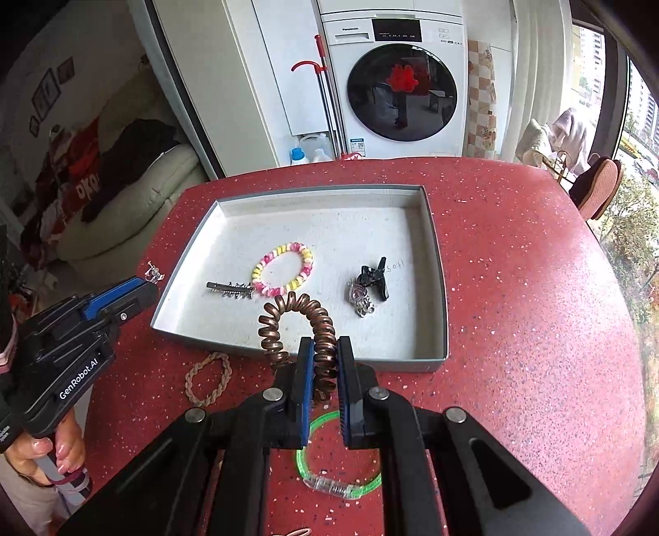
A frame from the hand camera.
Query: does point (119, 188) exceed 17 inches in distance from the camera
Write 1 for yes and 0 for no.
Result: 1
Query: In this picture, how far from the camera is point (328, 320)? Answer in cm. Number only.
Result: 12.8
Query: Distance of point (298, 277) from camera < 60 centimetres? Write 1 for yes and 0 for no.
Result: 1
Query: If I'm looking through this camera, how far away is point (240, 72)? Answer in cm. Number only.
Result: 61.7
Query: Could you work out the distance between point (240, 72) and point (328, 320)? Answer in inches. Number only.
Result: 36.6
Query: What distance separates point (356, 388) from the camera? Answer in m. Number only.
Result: 0.076
